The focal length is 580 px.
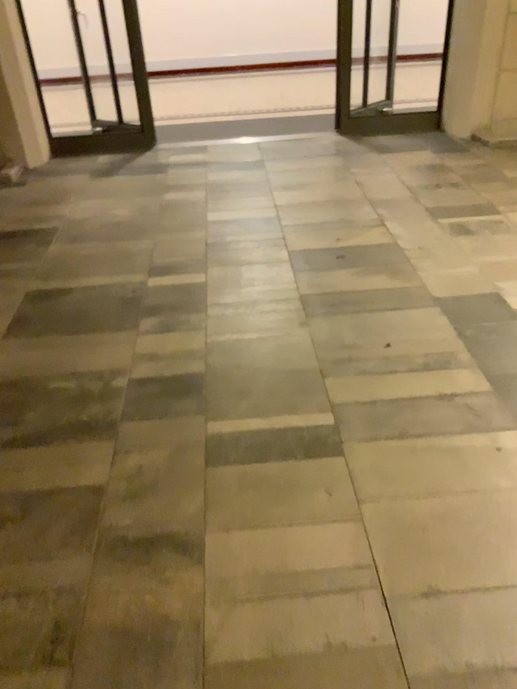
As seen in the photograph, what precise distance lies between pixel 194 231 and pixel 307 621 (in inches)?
96.8

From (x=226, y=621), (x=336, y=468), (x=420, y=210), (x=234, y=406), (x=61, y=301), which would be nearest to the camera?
(x=226, y=621)

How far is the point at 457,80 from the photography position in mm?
4770

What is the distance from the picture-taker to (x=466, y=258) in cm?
300

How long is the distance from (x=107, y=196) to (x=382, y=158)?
2.16 m

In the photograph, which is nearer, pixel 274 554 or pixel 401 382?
pixel 274 554

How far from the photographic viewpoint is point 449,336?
2.40m

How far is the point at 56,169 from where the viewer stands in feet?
14.9

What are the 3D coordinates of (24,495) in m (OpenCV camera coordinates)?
(-0.72, 0.49, 1.77)

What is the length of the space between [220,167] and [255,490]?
3304 mm

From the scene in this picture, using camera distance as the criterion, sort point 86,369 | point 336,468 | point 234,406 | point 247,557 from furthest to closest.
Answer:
point 86,369 → point 234,406 → point 336,468 → point 247,557

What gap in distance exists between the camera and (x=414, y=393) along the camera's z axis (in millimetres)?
2107

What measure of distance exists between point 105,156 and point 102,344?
9.41 feet

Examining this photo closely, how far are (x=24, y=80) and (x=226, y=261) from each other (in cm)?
280

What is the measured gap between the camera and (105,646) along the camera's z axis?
1366 millimetres

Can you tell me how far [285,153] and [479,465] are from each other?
3.61 metres

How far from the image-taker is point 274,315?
259 cm

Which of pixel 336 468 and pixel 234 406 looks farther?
pixel 234 406

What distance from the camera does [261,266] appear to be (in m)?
3.01

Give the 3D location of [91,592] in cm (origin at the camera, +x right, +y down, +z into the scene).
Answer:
(-43, 66, 149)

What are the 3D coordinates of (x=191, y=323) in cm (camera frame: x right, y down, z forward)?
(-30, -6, 257)

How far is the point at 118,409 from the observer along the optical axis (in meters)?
2.10

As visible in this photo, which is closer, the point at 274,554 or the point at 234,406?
the point at 274,554
